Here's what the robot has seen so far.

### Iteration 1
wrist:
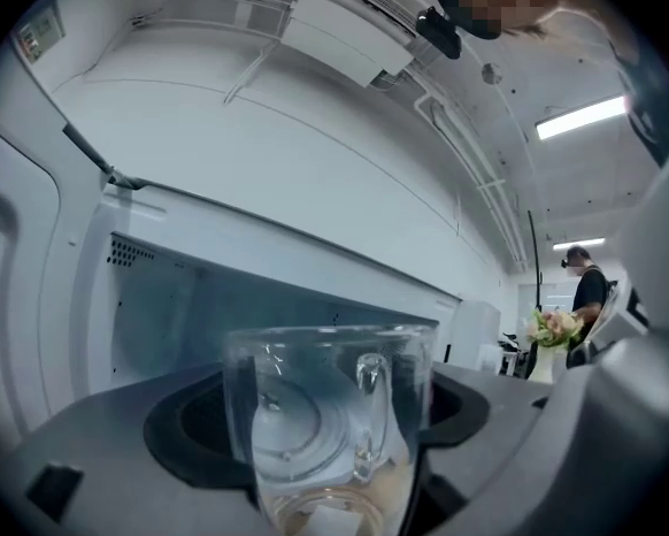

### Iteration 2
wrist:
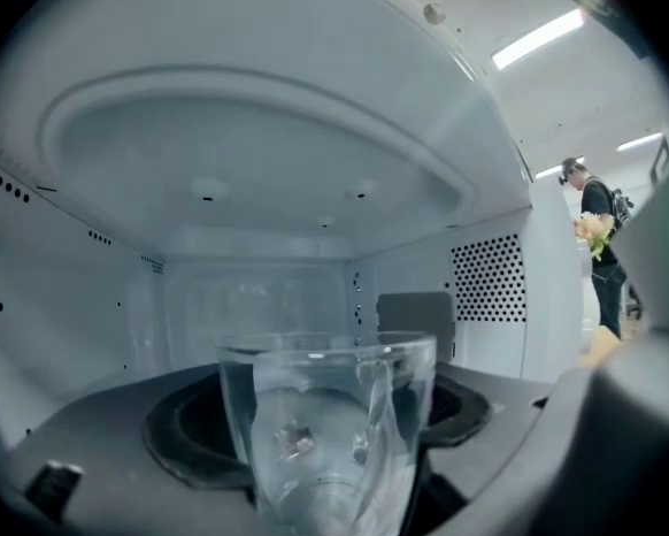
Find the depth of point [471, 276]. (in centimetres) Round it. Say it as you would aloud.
thirteen centimetres
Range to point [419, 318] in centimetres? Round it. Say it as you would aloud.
seventeen centimetres
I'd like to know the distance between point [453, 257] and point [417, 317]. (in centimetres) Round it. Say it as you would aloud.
eight centimetres
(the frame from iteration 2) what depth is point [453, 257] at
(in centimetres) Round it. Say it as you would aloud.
fourteen centimetres
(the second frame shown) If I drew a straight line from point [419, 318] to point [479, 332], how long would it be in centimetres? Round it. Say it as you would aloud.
six centimetres
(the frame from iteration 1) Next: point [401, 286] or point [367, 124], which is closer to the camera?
point [401, 286]
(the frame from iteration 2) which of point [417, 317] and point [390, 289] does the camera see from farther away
point [390, 289]
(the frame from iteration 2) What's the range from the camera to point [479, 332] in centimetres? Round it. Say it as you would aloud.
twelve centimetres
